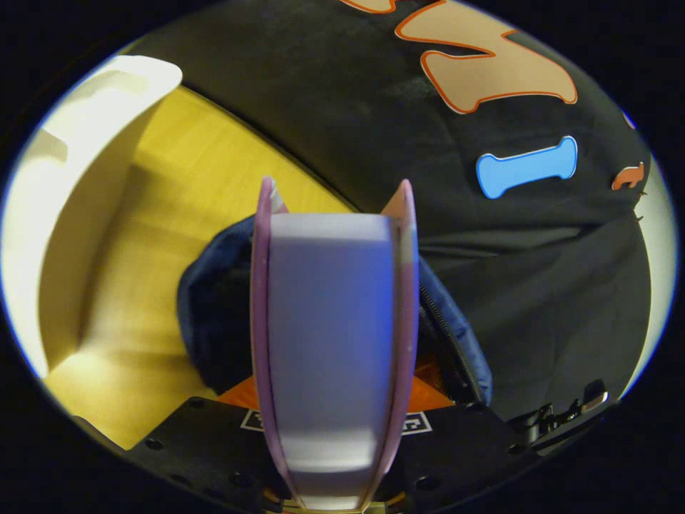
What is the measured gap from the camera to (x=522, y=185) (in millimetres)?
380

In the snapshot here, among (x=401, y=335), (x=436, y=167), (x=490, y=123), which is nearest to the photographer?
(x=401, y=335)

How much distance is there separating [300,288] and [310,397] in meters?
0.040

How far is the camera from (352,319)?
0.063 m

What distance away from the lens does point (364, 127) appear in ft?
1.102

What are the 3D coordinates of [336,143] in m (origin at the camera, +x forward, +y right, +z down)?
(0.385, -0.010, -0.244)

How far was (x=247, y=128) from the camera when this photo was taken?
14.46 inches

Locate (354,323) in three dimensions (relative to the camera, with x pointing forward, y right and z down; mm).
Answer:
(63, 4, 22)

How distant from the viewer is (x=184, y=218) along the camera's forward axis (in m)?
0.256

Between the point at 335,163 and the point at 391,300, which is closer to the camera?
the point at 391,300

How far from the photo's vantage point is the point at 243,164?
356mm

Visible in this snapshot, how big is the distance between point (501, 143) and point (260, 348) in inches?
18.81

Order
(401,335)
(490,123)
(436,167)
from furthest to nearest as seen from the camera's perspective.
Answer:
(436,167) > (490,123) > (401,335)

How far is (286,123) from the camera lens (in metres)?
0.343

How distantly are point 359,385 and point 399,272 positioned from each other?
42mm

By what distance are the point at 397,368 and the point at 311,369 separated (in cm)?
2.6

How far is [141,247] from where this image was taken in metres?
0.200

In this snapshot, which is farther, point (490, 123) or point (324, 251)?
point (490, 123)

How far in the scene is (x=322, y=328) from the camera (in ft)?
0.205

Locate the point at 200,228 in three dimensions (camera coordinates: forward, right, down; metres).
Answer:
(0.276, -0.199, -0.047)

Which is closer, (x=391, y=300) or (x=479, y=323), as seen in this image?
(x=391, y=300)

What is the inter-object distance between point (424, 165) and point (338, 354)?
0.450 meters
